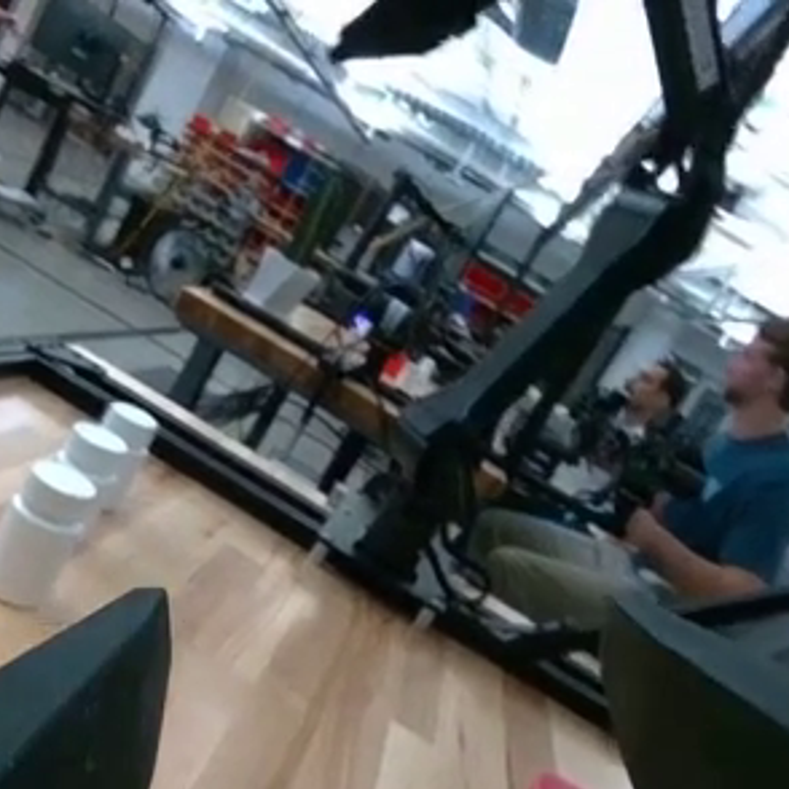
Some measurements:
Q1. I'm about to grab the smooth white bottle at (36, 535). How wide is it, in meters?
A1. It's about 0.038 meters across.

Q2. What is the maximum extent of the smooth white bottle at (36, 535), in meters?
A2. About 0.079 meters.

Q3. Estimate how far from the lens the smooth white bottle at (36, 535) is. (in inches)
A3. Somewhere near 17.5 inches.

